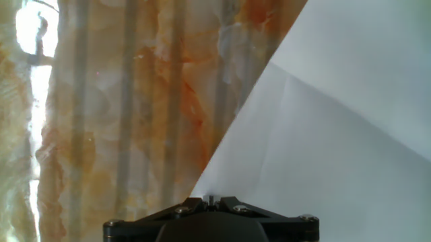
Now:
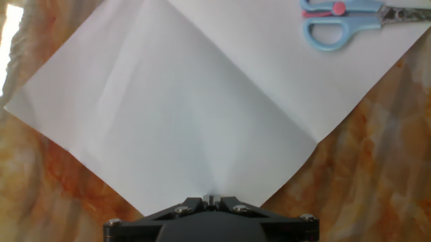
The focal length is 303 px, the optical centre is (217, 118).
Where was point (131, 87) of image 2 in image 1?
[284, 171]
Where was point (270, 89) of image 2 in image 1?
[418, 147]
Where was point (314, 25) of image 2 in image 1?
out of view
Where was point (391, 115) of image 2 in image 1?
out of view
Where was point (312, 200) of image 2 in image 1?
out of view
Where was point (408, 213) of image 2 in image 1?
out of view
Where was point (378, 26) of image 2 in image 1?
out of view
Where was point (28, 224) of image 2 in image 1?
out of view
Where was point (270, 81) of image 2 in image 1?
[417, 140]
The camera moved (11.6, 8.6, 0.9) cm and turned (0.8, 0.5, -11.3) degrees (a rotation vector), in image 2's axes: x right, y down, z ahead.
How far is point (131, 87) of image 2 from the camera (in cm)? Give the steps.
Same point in image 1: (284, 171)
Lens distortion: small
Corrected for the turn = (284, 171) rotated by (-0.8, -0.5, 11.3) degrees = (269, 187)
Parallax in x = 269 - 131 = 138 px
Pixels from centre = 269 - 217 = 52 px
Depth = (focal length * move right - pixels from centre * move ahead) / parallax = (303 * 11.6 - 52 * 0.9) / 138 = (3514.8 - 46.8) / 138 = 3468 / 138 = 25.1 cm
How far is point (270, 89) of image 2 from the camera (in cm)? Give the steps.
Same point in image 1: (418, 147)
Lens distortion: small
Corrected for the turn = (418, 147) rotated by (-0.8, -0.5, 11.3) degrees = (405, 190)
Parallax in x = 405 - 270 = 135 px
Pixels from centre = 405 - 217 = 188 px
Depth = (focal length * move right - pixels from centre * move ahead) / parallax = (303 * 11.6 - 188 * 0.9) / 135 = (3514.8 - 169.2) / 135 = 3345.6 / 135 = 24.8 cm
